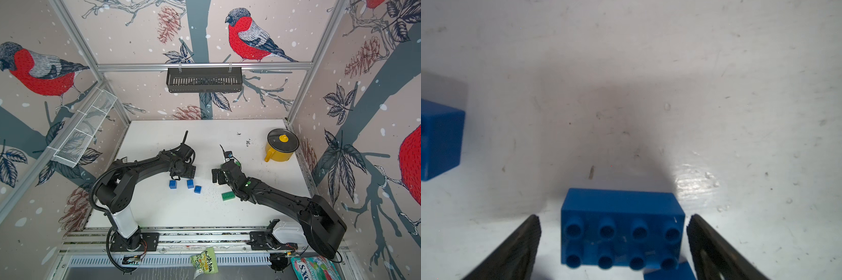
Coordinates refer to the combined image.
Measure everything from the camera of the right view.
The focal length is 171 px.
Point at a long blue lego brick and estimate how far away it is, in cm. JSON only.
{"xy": [622, 229], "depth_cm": 8.7}
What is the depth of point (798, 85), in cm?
9.3
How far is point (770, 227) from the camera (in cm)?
11.0
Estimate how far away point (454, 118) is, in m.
0.089
